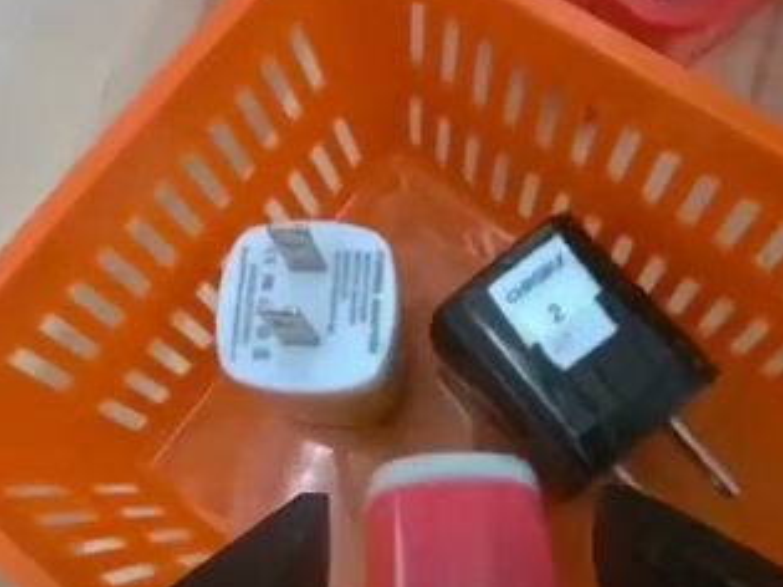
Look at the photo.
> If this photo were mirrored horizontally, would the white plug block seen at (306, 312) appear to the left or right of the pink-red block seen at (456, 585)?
right
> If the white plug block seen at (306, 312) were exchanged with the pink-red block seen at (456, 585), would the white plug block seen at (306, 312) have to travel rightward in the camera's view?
yes
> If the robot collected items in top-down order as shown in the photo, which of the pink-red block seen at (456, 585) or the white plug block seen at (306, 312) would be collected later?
the pink-red block
